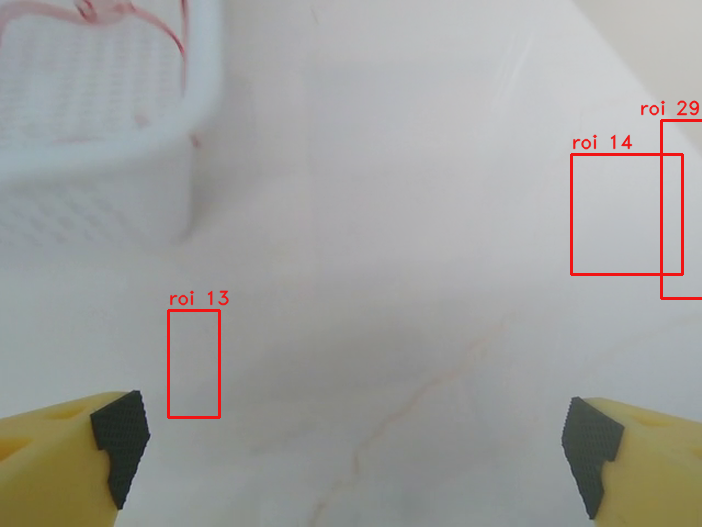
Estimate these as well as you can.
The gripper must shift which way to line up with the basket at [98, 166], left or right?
left
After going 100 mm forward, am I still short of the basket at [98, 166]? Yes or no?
no
